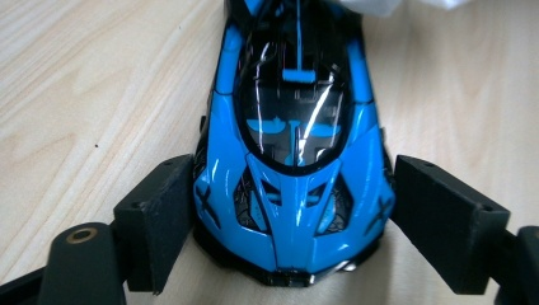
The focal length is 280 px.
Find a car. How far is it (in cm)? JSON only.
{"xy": [294, 195], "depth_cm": 7.8}
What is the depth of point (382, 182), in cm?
8.0
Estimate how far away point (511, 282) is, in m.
0.054
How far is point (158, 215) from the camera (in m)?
0.065
